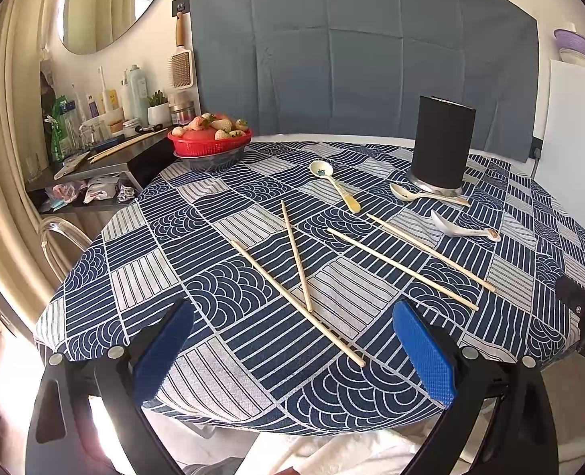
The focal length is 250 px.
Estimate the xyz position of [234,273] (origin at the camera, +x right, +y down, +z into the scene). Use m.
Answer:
(-0.057, 0.036, 0.237)

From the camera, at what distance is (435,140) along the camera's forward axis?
1.091 ft

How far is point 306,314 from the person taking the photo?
193mm

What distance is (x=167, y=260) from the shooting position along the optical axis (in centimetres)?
25.1

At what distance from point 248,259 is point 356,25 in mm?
642

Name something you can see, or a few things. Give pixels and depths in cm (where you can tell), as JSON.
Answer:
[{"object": "white spoon", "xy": [463, 231], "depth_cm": 26.9}, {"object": "clear chair", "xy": [60, 235]}, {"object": "cluttered shelf", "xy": [92, 147], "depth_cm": 52.7}, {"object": "yellow-handled spoon", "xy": [335, 185], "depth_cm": 36.9}, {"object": "cream spoon", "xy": [425, 197], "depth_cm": 34.2}, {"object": "black cylindrical holder", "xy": [443, 147], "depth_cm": 32.9}]

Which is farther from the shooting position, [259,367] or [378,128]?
[378,128]

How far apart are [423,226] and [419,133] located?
18.7cm

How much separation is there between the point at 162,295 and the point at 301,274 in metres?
0.137

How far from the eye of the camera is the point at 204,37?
487mm

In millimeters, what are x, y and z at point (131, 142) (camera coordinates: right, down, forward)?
(-413, -241, 499)

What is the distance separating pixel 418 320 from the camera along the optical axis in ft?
0.291

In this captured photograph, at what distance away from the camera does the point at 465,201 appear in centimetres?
34.1

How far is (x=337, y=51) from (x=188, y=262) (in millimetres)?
613

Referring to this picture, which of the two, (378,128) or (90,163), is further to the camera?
(378,128)

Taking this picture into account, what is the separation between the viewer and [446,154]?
333 millimetres

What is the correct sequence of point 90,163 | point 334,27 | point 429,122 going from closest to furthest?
point 429,122 < point 90,163 < point 334,27

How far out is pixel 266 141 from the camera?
62.7cm
